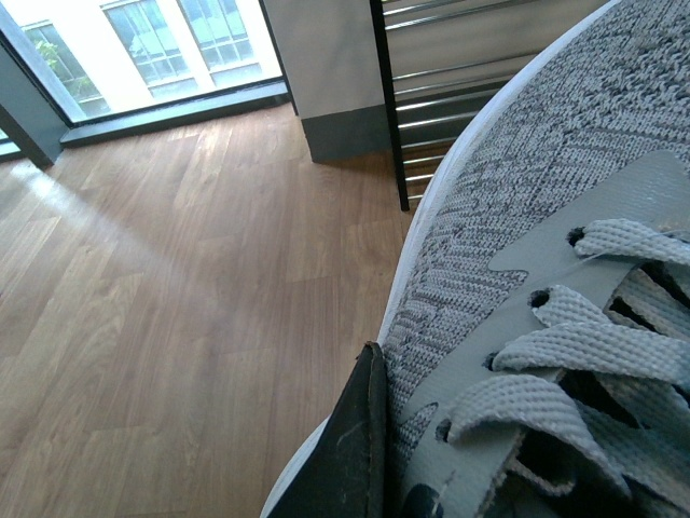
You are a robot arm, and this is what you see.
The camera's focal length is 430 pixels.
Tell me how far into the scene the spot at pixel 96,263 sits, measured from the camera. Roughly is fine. about 96 centimeters
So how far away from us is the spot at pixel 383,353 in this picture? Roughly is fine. about 9 centimeters
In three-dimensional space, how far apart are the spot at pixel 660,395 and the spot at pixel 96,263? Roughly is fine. about 108 centimeters
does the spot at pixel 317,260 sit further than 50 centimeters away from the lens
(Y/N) Y
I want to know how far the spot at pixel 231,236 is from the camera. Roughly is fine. about 91 centimeters
